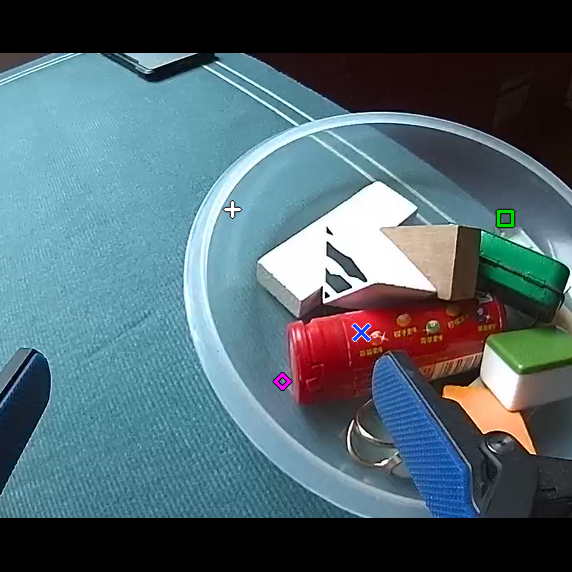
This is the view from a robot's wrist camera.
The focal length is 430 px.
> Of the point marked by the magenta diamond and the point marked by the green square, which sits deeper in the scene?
point marked by the green square
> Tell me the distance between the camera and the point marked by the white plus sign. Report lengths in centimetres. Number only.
20.0
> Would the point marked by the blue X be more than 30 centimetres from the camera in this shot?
No.
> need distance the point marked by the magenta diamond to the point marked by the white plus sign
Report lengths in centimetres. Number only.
8.3
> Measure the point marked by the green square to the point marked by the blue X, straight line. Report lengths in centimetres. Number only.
15.2
